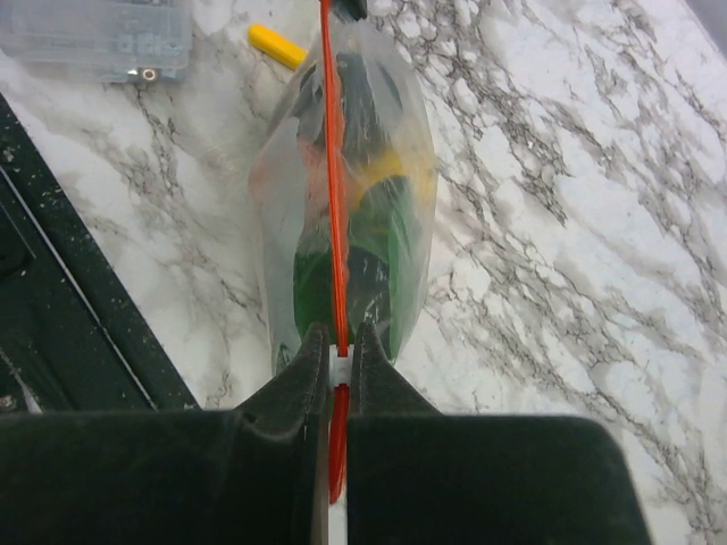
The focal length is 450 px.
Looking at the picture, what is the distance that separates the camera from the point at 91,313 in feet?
1.145

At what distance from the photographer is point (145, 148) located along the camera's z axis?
37.8 cm

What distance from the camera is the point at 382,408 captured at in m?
0.080

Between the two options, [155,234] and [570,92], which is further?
[570,92]

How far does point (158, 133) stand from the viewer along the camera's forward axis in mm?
383

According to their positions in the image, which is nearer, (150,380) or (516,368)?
(150,380)

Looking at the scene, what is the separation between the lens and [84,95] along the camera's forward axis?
0.376m

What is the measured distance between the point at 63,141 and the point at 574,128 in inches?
19.27

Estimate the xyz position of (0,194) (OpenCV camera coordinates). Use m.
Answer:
(-0.291, -0.064, 0.351)

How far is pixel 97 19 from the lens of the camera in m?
0.359

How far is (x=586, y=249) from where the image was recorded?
17.75 inches

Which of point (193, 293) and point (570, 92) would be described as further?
point (570, 92)

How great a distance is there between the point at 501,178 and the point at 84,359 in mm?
401

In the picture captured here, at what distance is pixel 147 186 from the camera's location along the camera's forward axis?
37.3 cm

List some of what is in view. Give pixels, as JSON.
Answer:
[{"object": "bag", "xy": [392, 148]}, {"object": "zipper", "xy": [332, 170]}]

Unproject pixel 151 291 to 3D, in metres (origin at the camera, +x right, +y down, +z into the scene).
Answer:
(-0.174, 0.013, 0.359)

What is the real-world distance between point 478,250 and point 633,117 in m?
0.256

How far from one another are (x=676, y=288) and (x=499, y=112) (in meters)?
0.263
